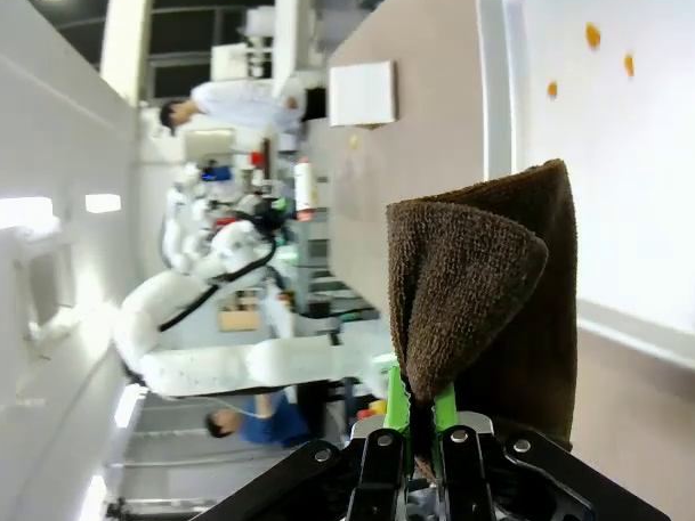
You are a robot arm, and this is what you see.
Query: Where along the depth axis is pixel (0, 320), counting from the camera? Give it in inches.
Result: About 73.1 in from the camera.
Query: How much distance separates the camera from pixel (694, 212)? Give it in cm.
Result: 21.0 cm.
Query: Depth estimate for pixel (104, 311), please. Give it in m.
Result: I'd say 3.970 m.
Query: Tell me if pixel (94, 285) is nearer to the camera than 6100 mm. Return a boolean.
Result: true
